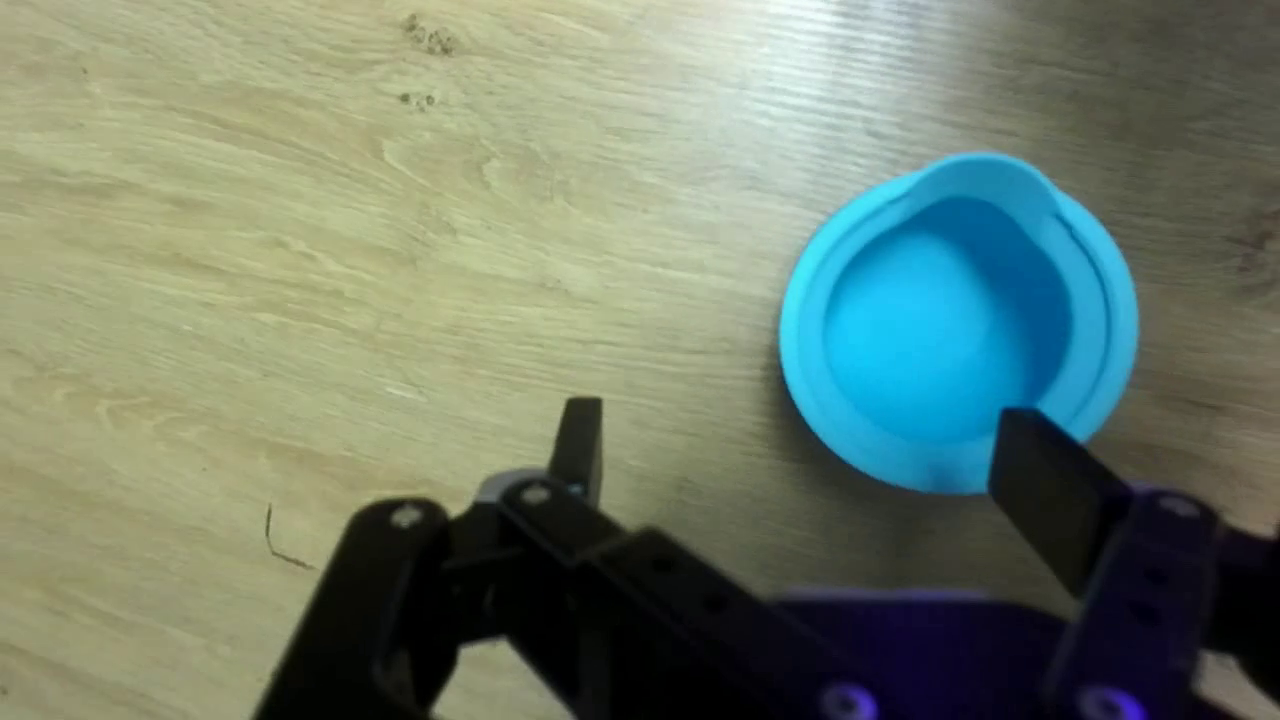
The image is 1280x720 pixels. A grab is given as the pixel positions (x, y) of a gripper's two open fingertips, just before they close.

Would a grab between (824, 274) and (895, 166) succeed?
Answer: No

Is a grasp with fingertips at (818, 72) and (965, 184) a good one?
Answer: No

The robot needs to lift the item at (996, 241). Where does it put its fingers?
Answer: [[868, 125], [914, 284]]

